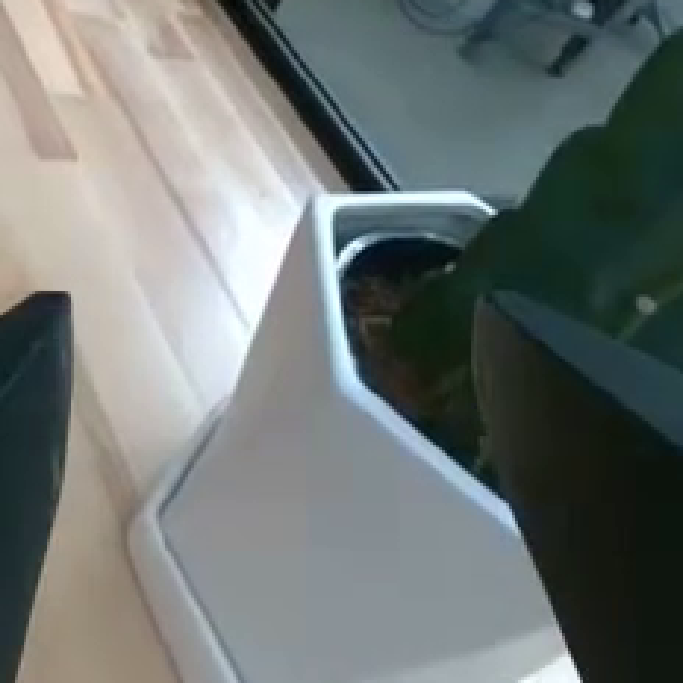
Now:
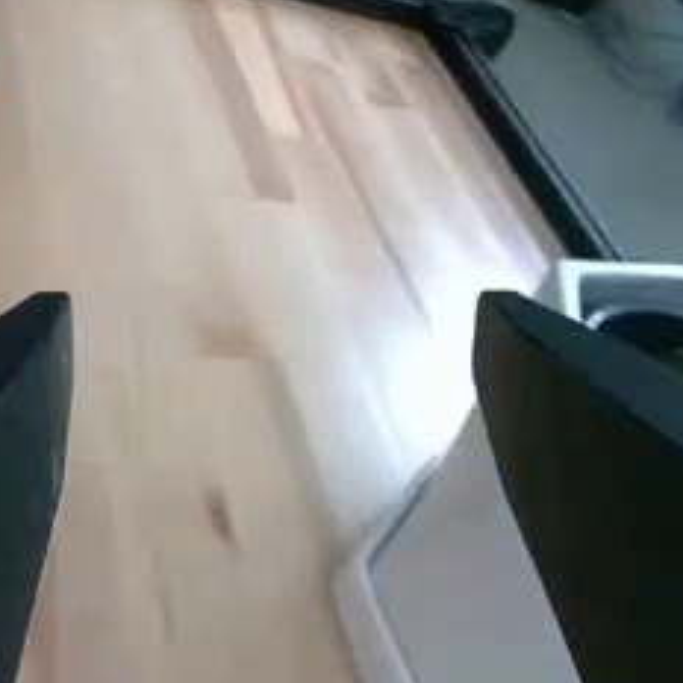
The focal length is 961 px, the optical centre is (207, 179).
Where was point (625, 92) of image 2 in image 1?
[418, 34]
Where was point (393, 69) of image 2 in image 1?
[175, 21]
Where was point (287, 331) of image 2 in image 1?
[74, 291]
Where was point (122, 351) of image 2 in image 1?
out of view
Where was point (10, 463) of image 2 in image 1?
on the gripper
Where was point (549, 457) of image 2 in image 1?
on the gripper
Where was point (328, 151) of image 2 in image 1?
[111, 107]
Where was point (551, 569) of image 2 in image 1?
on the gripper
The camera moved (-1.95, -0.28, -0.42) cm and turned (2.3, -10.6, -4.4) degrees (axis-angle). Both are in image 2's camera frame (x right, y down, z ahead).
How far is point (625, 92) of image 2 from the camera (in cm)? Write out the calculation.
In image 1: (418, 34)
Lens distortion: small
With the camera's turn undone = (418, 34) rotated by (-2.3, 10.6, 4.4) degrees = (623, 90)
Disparity in x = 623 - 625 = -2 px, too small to triangulate
Depth ≈ 315.6 cm
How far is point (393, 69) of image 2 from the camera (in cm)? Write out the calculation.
In image 1: (175, 21)
Lens distortion: small
With the camera's turn undone = (175, 21) rotated by (-2.3, 10.6, 4.4) degrees = (364, 64)
Disparity in x = 364 - 393 = -29 px
Pixels from centre = 364 - 207 = 157 px
Depth = (focal length × move right - pixels from centre × move ahead) / disparity = (961 × (-1.95) - 157 × (-0.42)) / (-29) = (-1873.95 - (-65.94)) / (-29) = -1808.01 / (-29) = 62.3 cm
